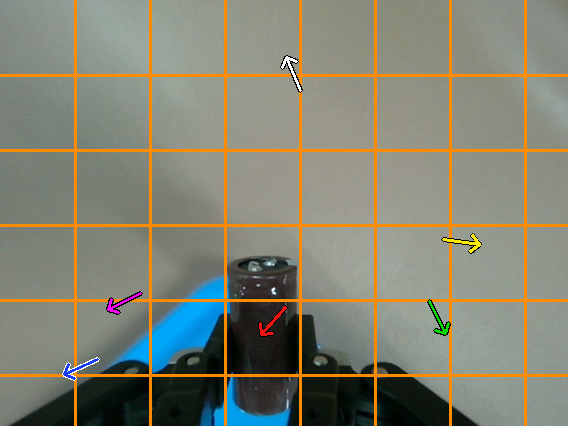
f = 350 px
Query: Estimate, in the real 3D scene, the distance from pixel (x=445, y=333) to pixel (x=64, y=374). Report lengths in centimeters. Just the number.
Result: 31.6
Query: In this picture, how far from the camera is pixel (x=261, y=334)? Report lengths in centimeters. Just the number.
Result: 13.4
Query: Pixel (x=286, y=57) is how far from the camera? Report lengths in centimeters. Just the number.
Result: 27.3
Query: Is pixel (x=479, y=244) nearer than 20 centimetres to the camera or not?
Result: no
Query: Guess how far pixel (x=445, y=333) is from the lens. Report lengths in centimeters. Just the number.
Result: 29.7
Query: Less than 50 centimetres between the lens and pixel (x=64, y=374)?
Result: yes
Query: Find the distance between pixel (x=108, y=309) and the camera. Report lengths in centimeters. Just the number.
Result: 27.1
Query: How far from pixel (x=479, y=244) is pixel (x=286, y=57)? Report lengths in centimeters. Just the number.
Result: 22.7
